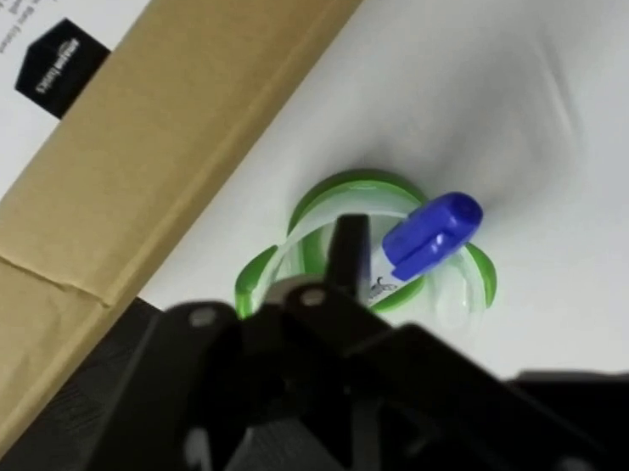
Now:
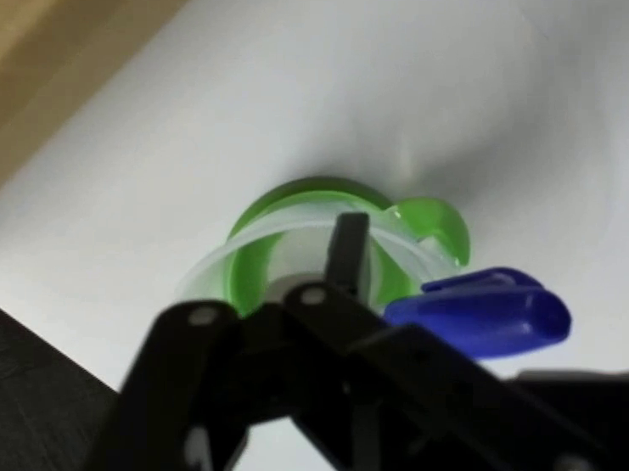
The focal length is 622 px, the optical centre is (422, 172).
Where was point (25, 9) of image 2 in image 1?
[219, 146]
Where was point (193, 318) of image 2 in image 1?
on the gripper
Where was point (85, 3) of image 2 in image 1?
[251, 134]
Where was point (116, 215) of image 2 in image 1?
[248, 243]
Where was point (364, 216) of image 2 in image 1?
on the gripper
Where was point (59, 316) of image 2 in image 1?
hidden
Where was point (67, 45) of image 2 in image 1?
[240, 159]
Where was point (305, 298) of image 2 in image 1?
on the gripper
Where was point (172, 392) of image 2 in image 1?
on the gripper
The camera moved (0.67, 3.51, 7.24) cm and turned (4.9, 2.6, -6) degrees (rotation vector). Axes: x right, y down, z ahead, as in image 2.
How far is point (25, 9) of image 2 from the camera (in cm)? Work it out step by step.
In image 1: (219, 146)
Lens distortion: small
With the camera's turn undone = (219, 146) rotated by (-4.9, -2.6, 6) degrees = (189, 176)
Parallax in y = 176 - 9 = 167 px
Pixels from centre = 176 - 172 = 4 px
Depth = (focal length * move down - pixels from centre * move ahead) / parallax = (622 * 3.51 - 4 * 7.24) / 167 = (2183.22 - 28.96) / 167 = 2154.26 / 167 = 12.9 cm
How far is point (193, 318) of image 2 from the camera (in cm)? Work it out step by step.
In image 1: it moves with the camera, so can't triangulate
Depth by eye: about 10.5 cm
